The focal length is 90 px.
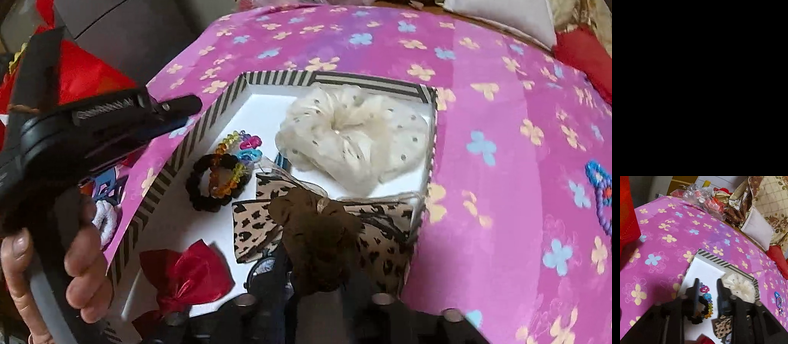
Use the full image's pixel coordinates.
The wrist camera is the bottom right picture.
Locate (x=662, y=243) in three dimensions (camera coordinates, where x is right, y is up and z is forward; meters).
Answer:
(-0.123, 0.049, 0.228)

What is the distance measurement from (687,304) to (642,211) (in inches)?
16.53

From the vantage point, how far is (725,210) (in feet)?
2.154

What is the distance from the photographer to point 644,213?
0.861 ft

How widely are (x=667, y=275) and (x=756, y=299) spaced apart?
0.264m

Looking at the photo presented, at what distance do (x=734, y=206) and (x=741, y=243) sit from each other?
0.454 m

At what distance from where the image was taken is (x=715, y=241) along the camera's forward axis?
345 mm

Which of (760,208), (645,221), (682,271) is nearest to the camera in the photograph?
(682,271)

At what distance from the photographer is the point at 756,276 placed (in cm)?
32.8

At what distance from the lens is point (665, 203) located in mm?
340

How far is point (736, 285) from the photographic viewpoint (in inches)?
8.02

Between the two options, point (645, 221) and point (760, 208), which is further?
point (760, 208)

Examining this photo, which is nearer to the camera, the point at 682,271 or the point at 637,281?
the point at 637,281

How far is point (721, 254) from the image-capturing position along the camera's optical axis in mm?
311

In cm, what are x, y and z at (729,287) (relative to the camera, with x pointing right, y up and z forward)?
(6.2, -6.7, 19.6)

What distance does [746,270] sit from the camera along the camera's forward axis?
31.7cm

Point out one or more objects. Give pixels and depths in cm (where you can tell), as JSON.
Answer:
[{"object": "colourful bead bracelet", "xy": [707, 302]}, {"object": "brown knot", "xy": [722, 327], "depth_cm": 13.5}, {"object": "blue bead bracelet", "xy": [778, 302]}]

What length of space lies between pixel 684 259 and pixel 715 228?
28.2 centimetres
